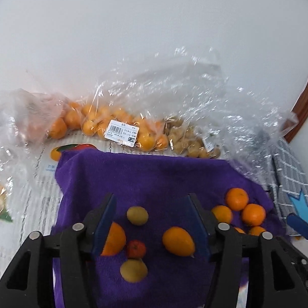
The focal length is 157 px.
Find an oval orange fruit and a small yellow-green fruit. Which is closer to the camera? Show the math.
Oval orange fruit: pixel (178, 242), depth ≈ 15.4 cm
Small yellow-green fruit: pixel (137, 216), depth ≈ 17.7 cm
Comparison: 15.4 < 17.7
Closer to the camera: oval orange fruit
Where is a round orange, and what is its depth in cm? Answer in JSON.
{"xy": [114, 239], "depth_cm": 14.1}
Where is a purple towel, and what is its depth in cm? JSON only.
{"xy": [153, 173], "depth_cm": 24.0}
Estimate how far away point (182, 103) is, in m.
0.312
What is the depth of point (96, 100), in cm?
27.5
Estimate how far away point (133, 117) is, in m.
0.293
